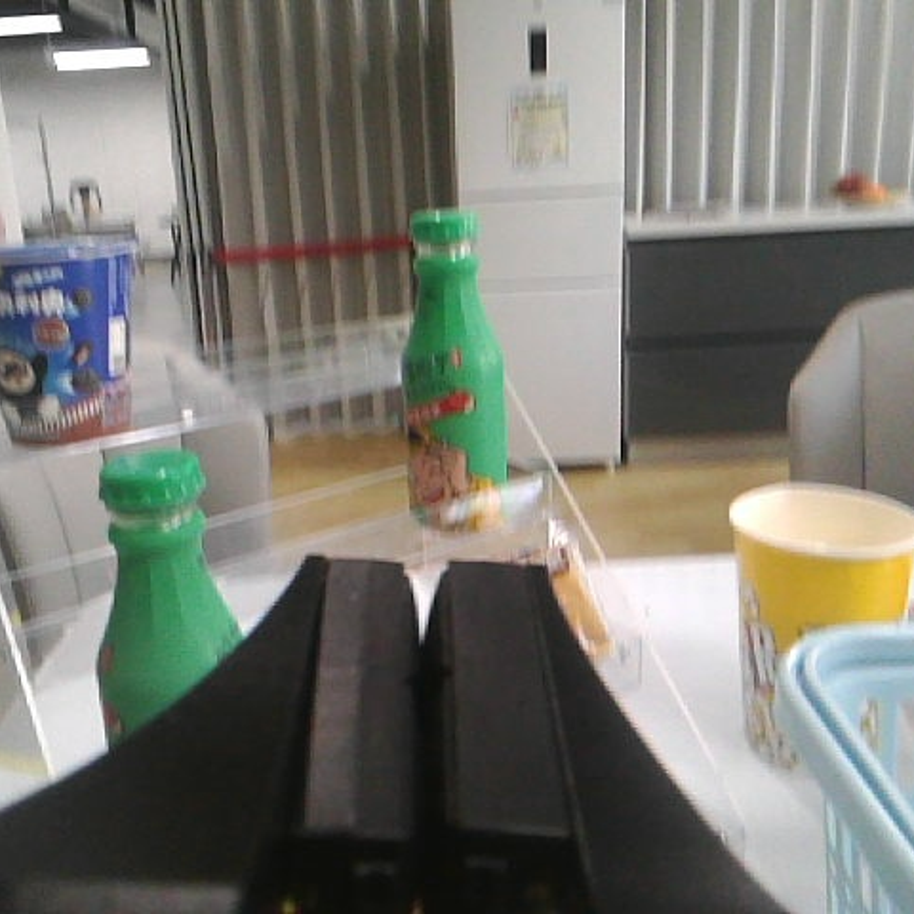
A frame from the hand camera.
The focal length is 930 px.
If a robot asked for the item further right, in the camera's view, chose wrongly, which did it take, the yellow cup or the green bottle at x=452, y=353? The green bottle
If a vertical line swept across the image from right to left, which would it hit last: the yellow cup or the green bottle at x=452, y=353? The green bottle
